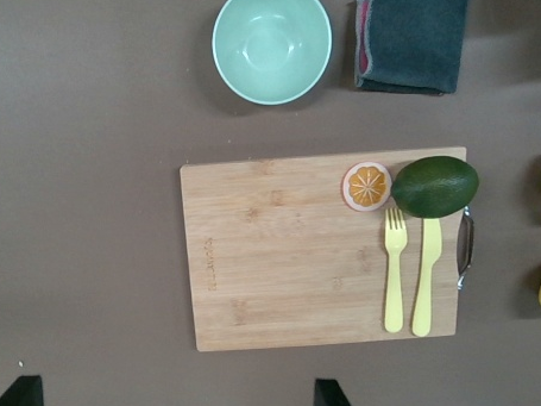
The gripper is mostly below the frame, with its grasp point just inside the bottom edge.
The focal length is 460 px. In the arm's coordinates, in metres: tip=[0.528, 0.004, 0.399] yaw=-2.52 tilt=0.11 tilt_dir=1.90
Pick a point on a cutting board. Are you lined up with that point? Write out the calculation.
Cutting board: pixel (318, 250)
Going straight down, the gripper lands at: (210, 201)
Offset right in the picture ≈ 0.129 m
Offset up in the picture ≈ -0.060 m
Picture right, in the arm's axes = (cos(yaw), sin(yaw)) = (cos(-2.52), sin(-2.52)) = (-0.813, -0.582)
Picture up, in the arm's axes = (-sin(yaw), cos(yaw)) = (0.582, -0.813)
Move = offset right × picture right + offset up × picture up = 0.129 × (-0.813, -0.582) + (-0.060) × (0.582, -0.813) = (-0.140, -0.026) m
New position = tip + move = (0.528, 0.004) + (-0.140, -0.026) = (0.388, -0.022) m
Length of the move = √((-0.140)² + (-0.026)²) = 0.142 m
Lined up (within 0.02 m)? 0.142 ≥ 0.02, so no
